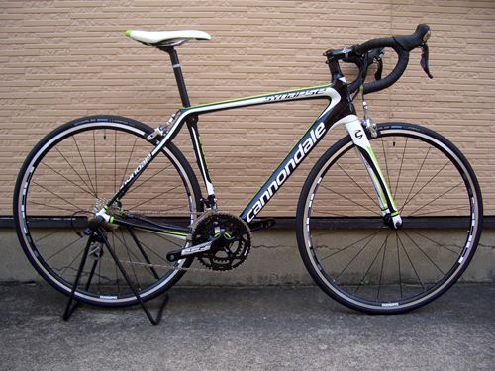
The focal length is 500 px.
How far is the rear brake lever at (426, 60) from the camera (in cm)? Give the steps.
Endpoints: (424, 42), (430, 79)
Actual size ≈ 10.9 cm
Size in the image = sqrt((430 - 424)^2 + (79 - 42)^2) = 37 px
Distance = focal length * actual size / size in the image = 500 * 10.9 / 37 = 147.3 cm
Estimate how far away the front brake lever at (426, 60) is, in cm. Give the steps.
Endpoints: (424, 42), (430, 79)
Actual size ≈ 10.9 cm
Size in the image = sqrt((430 - 424)^2 + (79 - 42)^2) = 37 px
Distance = focal length * actual size / size in the image = 500 * 10.9 / 37 = 147.3 cm
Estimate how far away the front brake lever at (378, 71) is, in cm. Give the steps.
Endpoints: (381, 58), (377, 80)
Actual size ≈ 8.4 cm
Size in the image = sqrt((381 - 377)^2 + (80 - 58)^2) = 22 px
Distance = focal length * actual size / size in the image = 500 * 8.4 / 22 = 190.9 cm
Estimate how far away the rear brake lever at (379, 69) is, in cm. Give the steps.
Endpoints: (381, 58), (377, 80)
Actual size ≈ 8.4 cm
Size in the image = sqrt((381 - 377)^2 + (80 - 58)^2) = 22 px
Distance = focal length * actual size / size in the image = 500 * 8.4 / 22 = 190.9 cm
